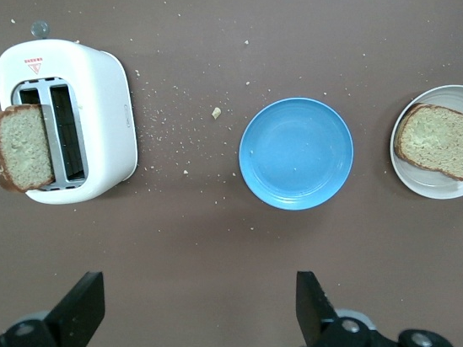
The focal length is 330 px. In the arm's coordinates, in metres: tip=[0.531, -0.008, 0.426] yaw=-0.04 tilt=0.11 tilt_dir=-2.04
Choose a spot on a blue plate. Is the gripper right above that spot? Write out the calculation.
Blue plate: pixel (297, 152)
Going straight down, the gripper lands at: (227, 145)
Error right in the image ≈ 0.125 m
Error up in the image ≈ -0.012 m
Image right, in the arm's axes = (cos(yaw), sin(yaw)) = (cos(-0.04), sin(-0.04)) = (0.999, -0.040)
Image up, in the arm's axes = (-sin(yaw), cos(yaw)) = (0.040, 0.999)
Move = error right × image right + error up × image up = 0.125 × (0.999, -0.040) + (-0.012) × (0.040, 0.999) = (0.124, -0.017) m
Target = tip + move = (0.531, -0.008) + (0.124, -0.017) = (0.655, -0.025) m
Distance to move = √(0.124² + (-0.017)²) = 0.125 m
Lined up (within 0.02 m)? 0.125 ≥ 0.02, so no
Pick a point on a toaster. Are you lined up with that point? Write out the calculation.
Toaster: pixel (78, 82)
Going straight down, the gripper lands at: (227, 145)
Error right in the image ≈ -0.186 m
Error up in the image ≈ 0.111 m
Image right, in the arm's axes = (cos(yaw), sin(yaw)) = (cos(-0.04), sin(-0.04)) = (0.999, -0.040)
Image up, in the arm's axes = (-sin(yaw), cos(yaw)) = (0.040, 0.999)
Move = error right × image right + error up × image up = -0.186 × (0.999, -0.040) + 0.111 × (0.040, 0.999) = (-0.181, 0.118) m
Target = tip + move = (0.531, -0.008) + (-0.181, 0.118) = (0.350, 0.110) m
Distance to move = √((-0.181)² + 0.118²) = 0.216 m
Lined up (within 0.02 m)? 0.216 ≥ 0.02, so no
